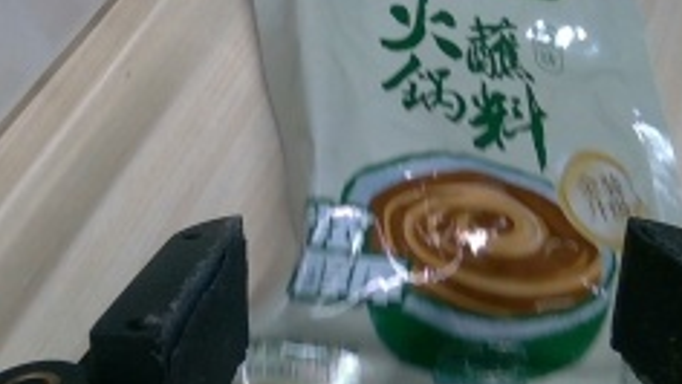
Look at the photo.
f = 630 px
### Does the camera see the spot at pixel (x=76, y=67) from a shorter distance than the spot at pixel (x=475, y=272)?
no

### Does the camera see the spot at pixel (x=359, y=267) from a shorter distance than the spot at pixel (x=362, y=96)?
yes

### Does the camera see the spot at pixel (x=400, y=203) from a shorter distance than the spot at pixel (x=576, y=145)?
yes

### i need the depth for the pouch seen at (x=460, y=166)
~150 mm

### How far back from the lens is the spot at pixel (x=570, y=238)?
~147 mm

